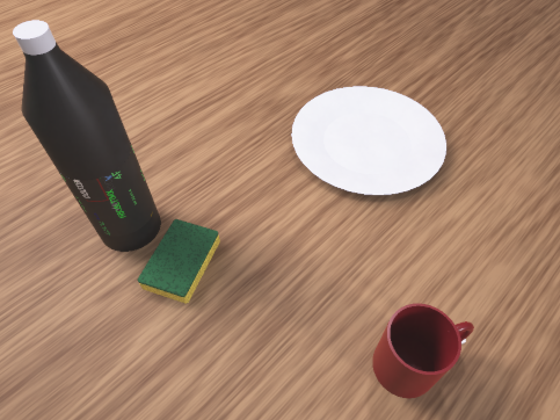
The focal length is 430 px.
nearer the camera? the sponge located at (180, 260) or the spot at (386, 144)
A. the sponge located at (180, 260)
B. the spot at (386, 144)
A. the sponge located at (180, 260)
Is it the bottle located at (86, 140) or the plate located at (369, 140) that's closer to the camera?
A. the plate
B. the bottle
B. the bottle
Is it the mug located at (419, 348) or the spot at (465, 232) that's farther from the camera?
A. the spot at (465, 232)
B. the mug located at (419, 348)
A. the spot at (465, 232)
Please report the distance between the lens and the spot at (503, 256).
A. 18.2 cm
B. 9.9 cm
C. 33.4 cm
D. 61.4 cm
D. 61.4 cm
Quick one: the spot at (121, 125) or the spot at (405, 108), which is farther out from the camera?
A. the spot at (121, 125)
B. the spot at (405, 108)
B. the spot at (405, 108)
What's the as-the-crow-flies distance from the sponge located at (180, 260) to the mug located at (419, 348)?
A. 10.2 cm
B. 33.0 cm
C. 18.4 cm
B. 33.0 cm
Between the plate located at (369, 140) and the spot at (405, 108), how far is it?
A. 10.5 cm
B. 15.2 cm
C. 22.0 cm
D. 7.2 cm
A. 10.5 cm
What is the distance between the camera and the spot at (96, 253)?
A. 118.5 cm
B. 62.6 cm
B. 62.6 cm
